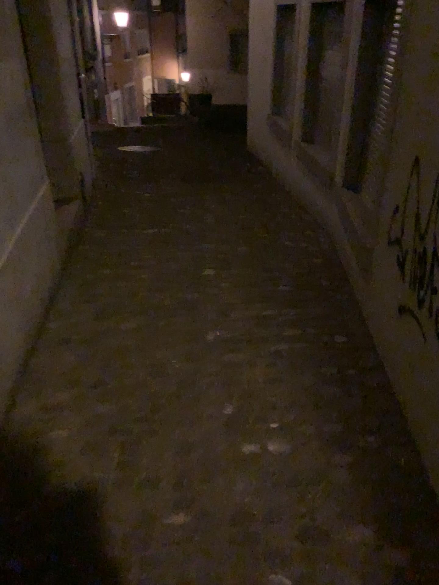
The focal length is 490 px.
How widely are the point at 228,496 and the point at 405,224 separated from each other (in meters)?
1.34

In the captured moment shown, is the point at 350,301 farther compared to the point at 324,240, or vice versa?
the point at 324,240

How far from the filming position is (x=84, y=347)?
2.44 meters

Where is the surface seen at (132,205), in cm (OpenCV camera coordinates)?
(-86, -80, 484)

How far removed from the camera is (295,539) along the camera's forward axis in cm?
145

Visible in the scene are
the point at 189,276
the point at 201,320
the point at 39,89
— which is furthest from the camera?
the point at 39,89

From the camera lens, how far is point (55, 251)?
309cm

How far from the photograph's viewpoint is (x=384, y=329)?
213 cm

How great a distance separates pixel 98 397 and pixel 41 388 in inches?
10.6

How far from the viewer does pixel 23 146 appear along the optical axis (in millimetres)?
2488

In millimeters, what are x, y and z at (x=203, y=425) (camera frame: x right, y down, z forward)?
(-60, 553, 1935)

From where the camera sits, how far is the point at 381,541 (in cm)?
144

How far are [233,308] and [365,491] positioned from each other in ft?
4.61

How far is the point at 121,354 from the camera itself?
239cm

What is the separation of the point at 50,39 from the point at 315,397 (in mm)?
3377

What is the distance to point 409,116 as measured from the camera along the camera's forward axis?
6.66ft

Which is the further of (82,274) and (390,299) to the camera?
(82,274)

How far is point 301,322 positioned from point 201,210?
2344 millimetres

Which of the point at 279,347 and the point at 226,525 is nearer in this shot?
the point at 226,525

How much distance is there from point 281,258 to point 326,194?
828 mm

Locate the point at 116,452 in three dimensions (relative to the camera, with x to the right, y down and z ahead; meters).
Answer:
(-0.38, 0.61, 1.79)

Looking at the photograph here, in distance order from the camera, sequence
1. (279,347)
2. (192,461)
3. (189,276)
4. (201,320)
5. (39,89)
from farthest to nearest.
(39,89), (189,276), (201,320), (279,347), (192,461)

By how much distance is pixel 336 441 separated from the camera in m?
1.82
